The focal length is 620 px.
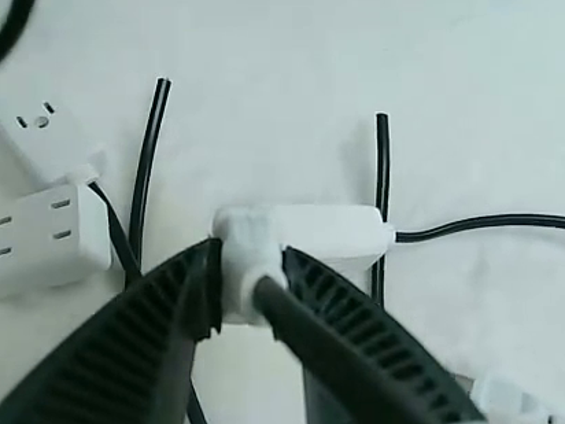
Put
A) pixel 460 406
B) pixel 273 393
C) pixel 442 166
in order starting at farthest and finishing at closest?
pixel 442 166
pixel 273 393
pixel 460 406

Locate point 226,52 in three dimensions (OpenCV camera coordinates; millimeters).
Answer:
(-28, -79, 304)

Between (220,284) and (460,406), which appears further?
(220,284)

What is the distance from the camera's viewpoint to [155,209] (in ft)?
0.835

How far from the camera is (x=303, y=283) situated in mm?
121

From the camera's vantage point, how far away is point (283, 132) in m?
0.279

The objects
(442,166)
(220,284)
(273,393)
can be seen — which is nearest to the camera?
(220,284)

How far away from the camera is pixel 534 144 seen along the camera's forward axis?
11.13 inches

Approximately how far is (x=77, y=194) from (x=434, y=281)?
14.0 cm

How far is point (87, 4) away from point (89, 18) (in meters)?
0.011

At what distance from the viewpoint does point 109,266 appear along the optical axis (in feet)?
0.770

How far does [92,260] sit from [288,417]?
3.51 inches

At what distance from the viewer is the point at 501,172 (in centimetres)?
27.4

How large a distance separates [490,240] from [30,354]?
0.594 ft

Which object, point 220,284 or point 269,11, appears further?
point 269,11

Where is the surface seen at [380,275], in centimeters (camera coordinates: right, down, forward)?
(3.8, 2.4, 24.1)

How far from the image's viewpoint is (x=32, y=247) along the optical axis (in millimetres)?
224

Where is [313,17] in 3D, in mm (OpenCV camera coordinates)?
(16, -103, 321)

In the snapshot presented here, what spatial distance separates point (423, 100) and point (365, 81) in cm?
2.9

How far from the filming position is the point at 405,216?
25.9 centimetres

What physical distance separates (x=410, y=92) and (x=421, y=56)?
0.026 meters

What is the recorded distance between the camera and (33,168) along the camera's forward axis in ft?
0.827
